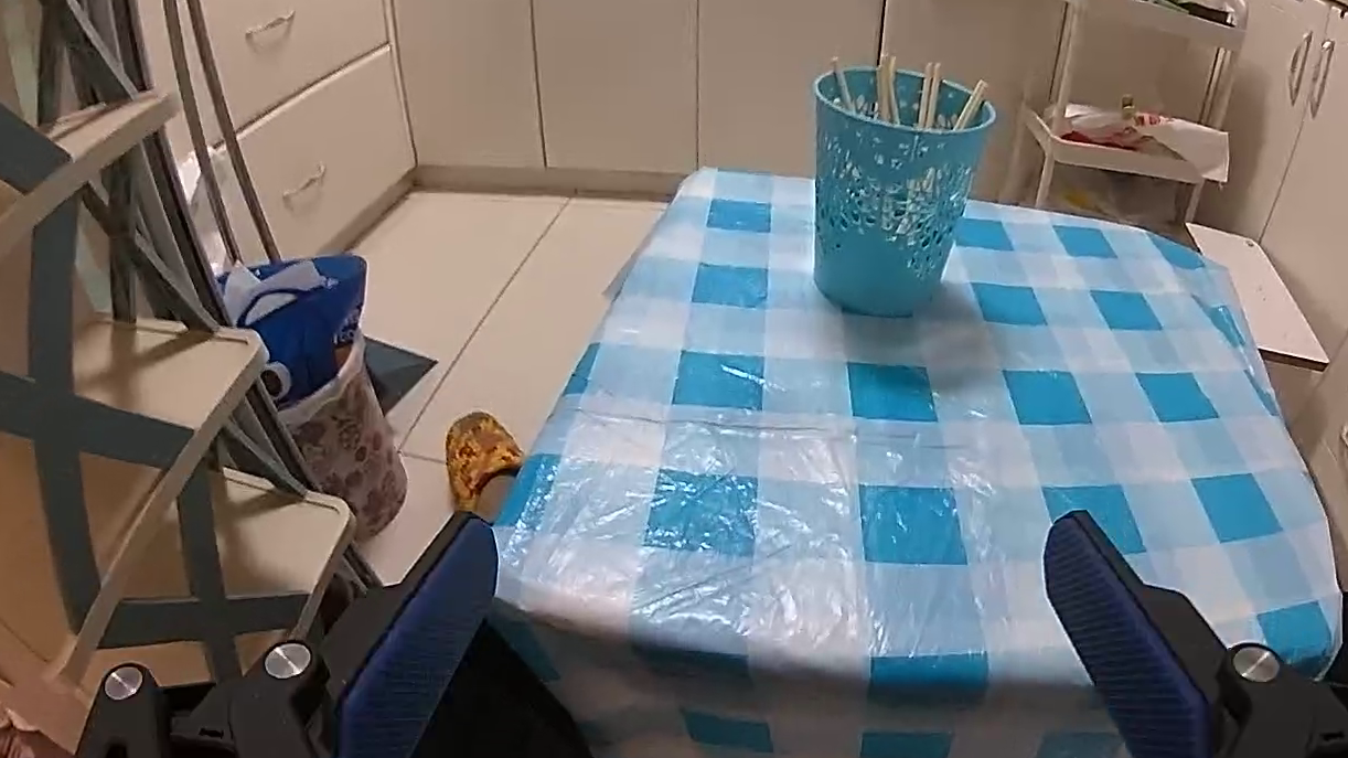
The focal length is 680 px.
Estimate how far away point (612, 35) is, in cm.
131.3
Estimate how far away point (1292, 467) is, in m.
0.373
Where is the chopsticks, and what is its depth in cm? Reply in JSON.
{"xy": [926, 97], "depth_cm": 49.9}
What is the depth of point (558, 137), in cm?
147.1
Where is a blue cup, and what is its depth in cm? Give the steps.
Position in the image: (899, 196)
Opposite edges: (814, 189), (971, 189)
Apparent size = 971 - 814 = 157 px
Actual size ~ 11.1 cm
Distance = focal length * actual size / apparent size = 680 * 11.1 / 157 = 48.1 cm
